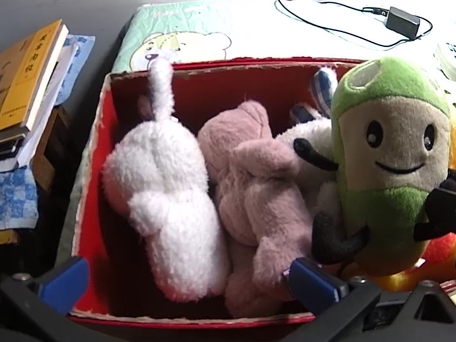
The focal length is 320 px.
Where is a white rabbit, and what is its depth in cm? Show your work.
Pixel: (169, 193)
Endpoints: (105, 196), (206, 170)
Size in pixels = sqrt((206 - 105)**2 + (196 - 170)**2) = 104 px
Physical size ~ 7.0 cm
Depth = focal length * physical size / size in pixels = 320 * 7.0 / 104 = 21.5 cm
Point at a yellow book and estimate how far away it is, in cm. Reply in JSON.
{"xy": [10, 98], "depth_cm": 39.7}
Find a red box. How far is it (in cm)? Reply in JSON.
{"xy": [96, 137], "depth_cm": 21.3}
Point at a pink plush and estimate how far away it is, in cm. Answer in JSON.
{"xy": [255, 189], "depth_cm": 18.9}
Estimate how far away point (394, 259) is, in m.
0.151
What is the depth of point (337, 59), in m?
0.240
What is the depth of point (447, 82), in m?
0.396
